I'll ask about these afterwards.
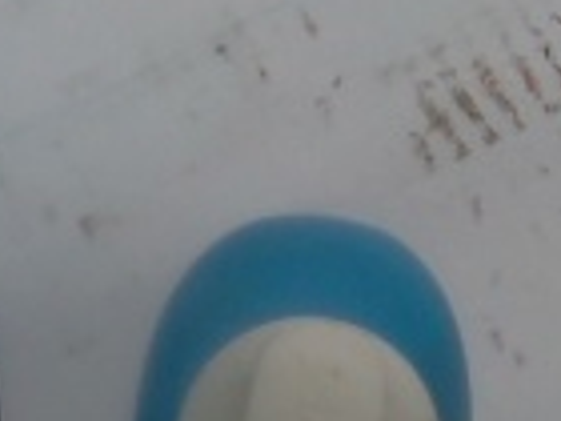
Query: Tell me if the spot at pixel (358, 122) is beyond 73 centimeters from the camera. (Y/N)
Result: N
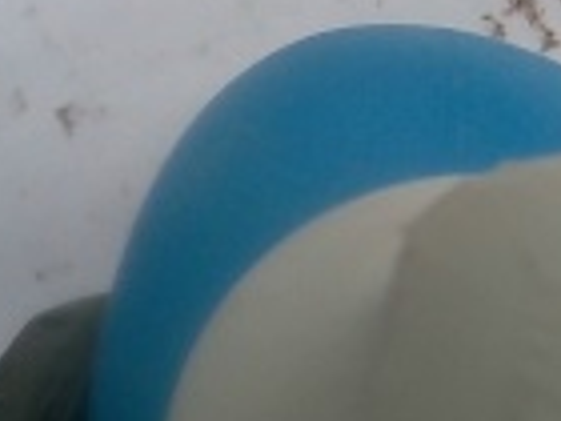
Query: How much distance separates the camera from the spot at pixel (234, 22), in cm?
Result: 24.0 centimeters
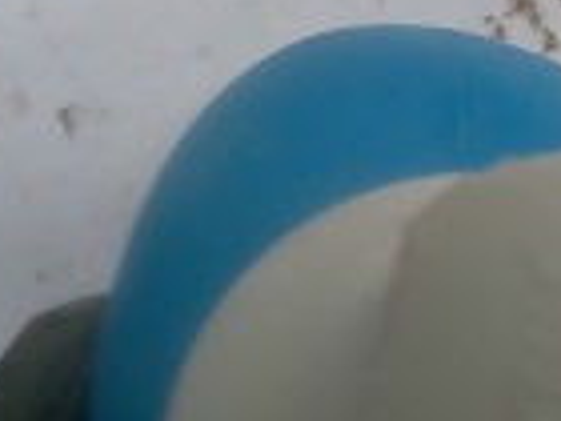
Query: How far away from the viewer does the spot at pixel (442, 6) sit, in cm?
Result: 24.0 centimeters
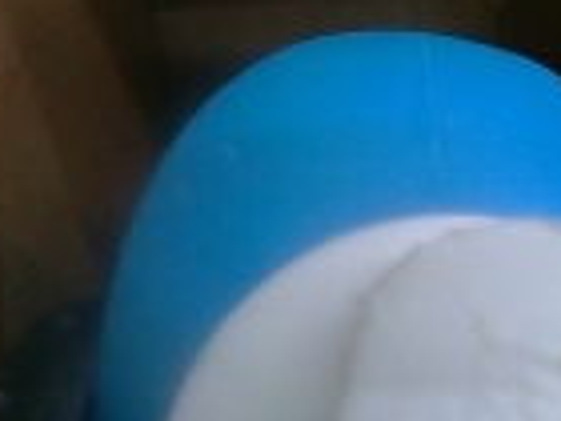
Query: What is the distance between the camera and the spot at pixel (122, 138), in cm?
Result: 17.2 centimeters
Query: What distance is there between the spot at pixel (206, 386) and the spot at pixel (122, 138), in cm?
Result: 11.5 centimeters
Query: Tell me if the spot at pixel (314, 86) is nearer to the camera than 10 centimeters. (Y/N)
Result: Y
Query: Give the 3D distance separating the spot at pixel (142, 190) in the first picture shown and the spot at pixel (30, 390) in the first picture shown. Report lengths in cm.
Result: 7.8 centimeters
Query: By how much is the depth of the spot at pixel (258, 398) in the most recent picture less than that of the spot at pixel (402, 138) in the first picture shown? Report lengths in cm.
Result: 24.3 centimeters
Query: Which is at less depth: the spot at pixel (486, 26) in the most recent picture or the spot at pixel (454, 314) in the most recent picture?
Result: the spot at pixel (454, 314) in the most recent picture
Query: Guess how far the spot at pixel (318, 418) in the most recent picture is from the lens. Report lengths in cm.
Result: 5.9 centimeters
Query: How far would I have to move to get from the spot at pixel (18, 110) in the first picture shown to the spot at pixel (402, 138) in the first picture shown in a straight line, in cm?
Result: 13.4 centimeters
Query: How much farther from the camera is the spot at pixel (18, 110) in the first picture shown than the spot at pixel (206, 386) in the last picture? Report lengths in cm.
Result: 24.3 centimeters
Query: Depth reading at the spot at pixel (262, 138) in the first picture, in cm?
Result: 30.4 centimeters
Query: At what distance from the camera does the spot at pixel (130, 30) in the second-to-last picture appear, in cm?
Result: 24.0 centimeters
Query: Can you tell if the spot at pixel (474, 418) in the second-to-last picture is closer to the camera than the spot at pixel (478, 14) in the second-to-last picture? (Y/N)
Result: Y
